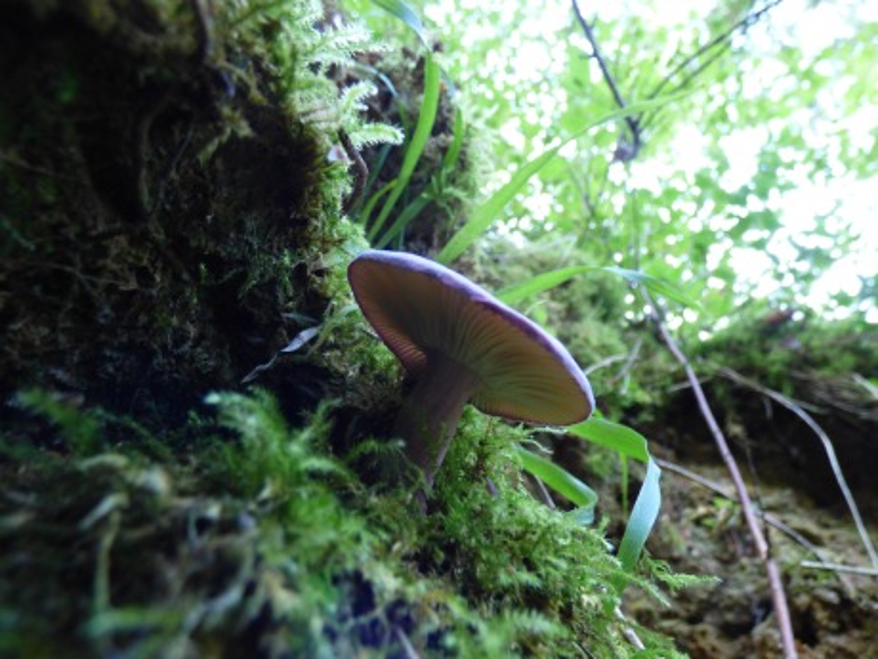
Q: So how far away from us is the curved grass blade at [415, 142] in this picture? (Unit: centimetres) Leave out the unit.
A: 17.5
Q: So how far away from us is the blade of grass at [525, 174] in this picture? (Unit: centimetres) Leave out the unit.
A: 16.2
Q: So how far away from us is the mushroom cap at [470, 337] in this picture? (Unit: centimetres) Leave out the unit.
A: 12.6
